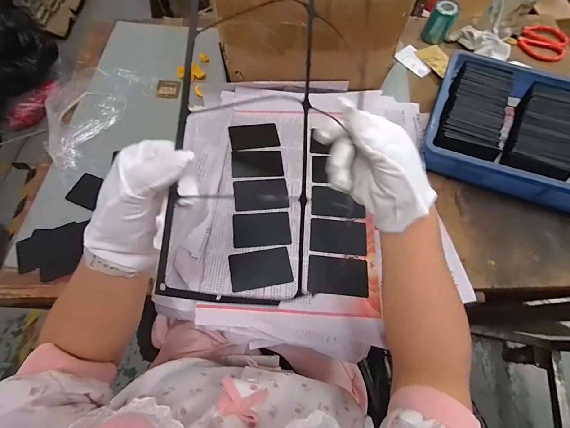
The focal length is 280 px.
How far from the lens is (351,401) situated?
328 millimetres

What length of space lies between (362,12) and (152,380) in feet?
1.773

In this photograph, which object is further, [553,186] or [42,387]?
[553,186]

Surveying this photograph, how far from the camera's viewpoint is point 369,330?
1.189 ft

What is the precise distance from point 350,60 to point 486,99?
9.73 inches

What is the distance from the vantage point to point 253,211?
1.414 ft

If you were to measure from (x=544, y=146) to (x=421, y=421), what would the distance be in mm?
456

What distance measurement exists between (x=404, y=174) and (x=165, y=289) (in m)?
0.214

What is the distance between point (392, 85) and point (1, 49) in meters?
1.500

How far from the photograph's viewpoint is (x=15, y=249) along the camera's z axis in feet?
1.314

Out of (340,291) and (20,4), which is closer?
(340,291)

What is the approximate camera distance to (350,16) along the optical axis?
39.9cm

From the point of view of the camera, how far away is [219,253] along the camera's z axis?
393mm

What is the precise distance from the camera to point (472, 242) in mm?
432

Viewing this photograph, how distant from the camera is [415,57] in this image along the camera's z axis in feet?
1.906

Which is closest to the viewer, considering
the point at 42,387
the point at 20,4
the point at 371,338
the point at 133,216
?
the point at 133,216

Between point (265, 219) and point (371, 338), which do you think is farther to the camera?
point (265, 219)

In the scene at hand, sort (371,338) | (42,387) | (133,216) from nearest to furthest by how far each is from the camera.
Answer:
(133,216) < (42,387) < (371,338)

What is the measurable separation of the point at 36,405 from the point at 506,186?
0.609 m

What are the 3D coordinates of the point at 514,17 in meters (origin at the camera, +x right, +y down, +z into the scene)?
(0.430, -0.368, 0.521)

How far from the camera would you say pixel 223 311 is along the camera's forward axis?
0.357 meters

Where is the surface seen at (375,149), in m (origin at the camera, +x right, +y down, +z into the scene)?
(0.079, -0.056, 0.242)

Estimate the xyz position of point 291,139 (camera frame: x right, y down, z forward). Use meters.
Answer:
(0.012, -0.132, 0.493)
